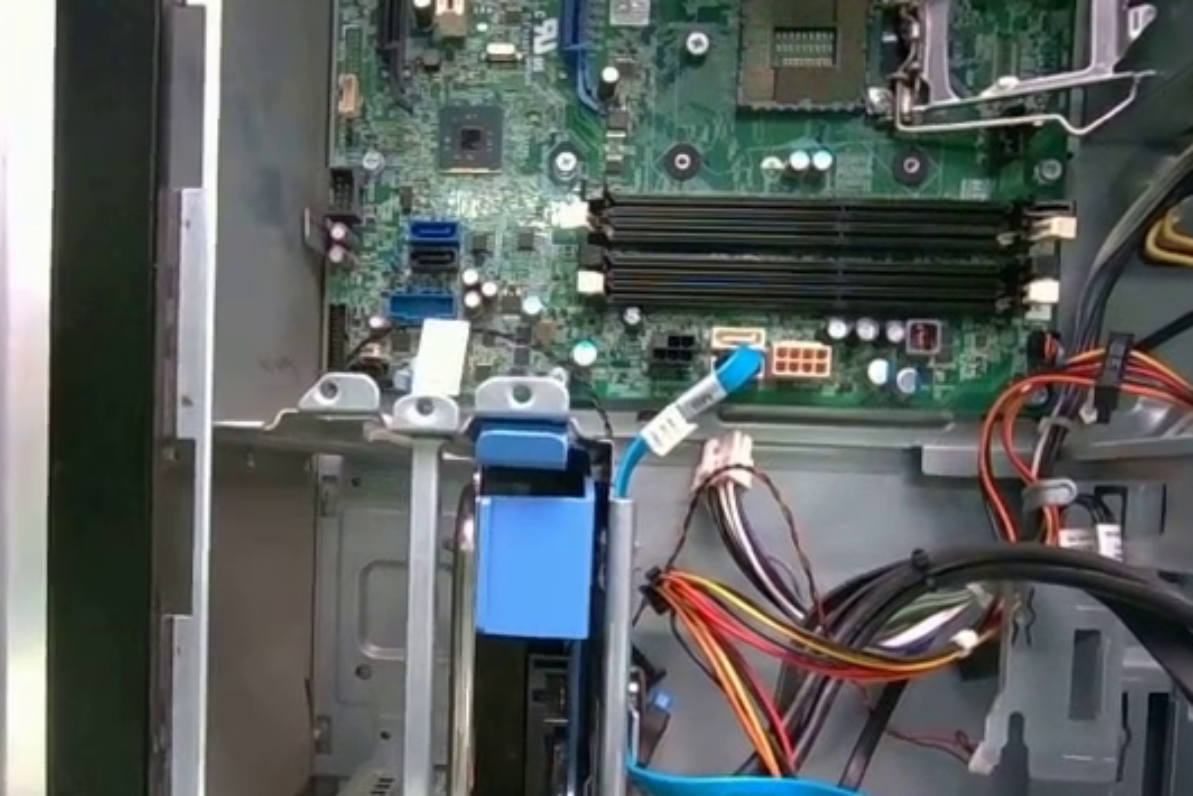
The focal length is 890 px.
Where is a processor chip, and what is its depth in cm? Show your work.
Pixel: (806, 32)
Endpoints: (742, 46), (865, 50)
Apparent size = sqrt((865 - 742)**2 + (50 - 46)**2) = 123 px
Actual size ~ 4.1 cm
Distance from the camera = focal length * actual size / apparent size = 890 * 4.1 / 123 = 29.7 cm
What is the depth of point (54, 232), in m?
0.155
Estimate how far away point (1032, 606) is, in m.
0.260
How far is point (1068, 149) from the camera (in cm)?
30.1
